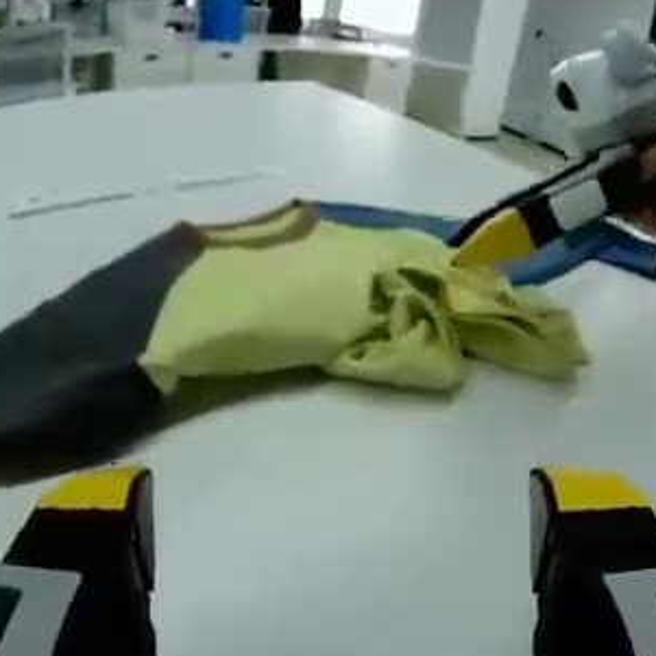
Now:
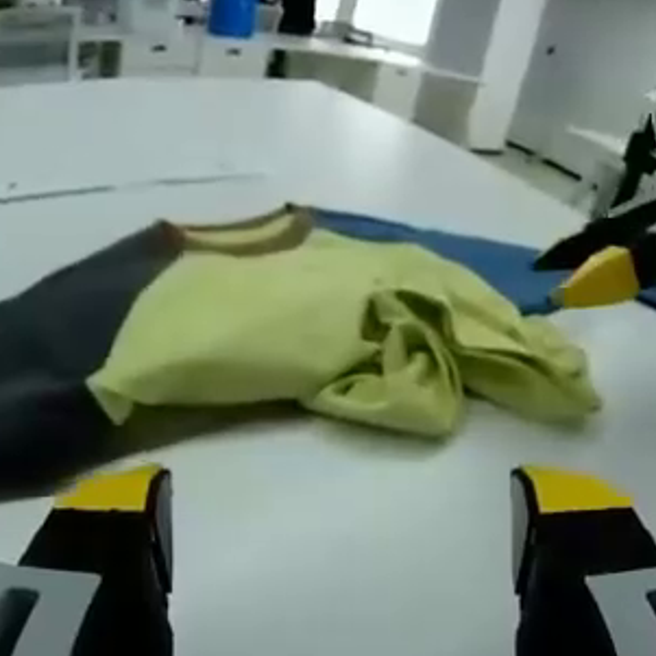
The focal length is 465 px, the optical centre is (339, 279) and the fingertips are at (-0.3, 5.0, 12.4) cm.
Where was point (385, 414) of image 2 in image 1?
[395, 373]
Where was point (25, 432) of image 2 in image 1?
[81, 410]
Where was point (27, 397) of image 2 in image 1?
[79, 380]
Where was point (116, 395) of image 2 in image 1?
[163, 369]
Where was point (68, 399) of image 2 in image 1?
[120, 378]
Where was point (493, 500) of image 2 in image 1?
[493, 450]
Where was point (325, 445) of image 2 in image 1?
[344, 404]
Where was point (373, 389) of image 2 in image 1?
[383, 352]
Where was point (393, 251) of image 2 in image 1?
[393, 235]
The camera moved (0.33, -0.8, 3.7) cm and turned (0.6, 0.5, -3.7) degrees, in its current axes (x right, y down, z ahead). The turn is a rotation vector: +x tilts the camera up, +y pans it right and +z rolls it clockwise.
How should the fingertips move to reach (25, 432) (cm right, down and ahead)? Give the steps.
Same point in image 1: (81, 410)
Lens distortion: too large to triangulate
Depth ≈ 15.9 cm
Right of the camera ≈ -13.6 cm
Down from the camera ≈ 6.6 cm
Offset = (right, down, depth) − fingertips = (-13.6, 6.6, 15.9) − (-0.3, 5.0, 12.4) = (-13.3, 1.6, 3.5) cm
Would closing now pinch that exact spot? no
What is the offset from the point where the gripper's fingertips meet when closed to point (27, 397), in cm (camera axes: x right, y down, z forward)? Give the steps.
Same point in image 1: (79, 380)
Lens distortion: too large to triangulate
Depth ≈ 17.5 cm
Right of the camera ≈ -14.5 cm
Down from the camera ≈ 5.5 cm
Offset = (right, down, depth) − fingertips = (-14.5, 5.5, 17.5) − (-0.3, 5.0, 12.4) = (-14.2, 0.5, 5.1) cm
Would closing now pinch that exact spot? no
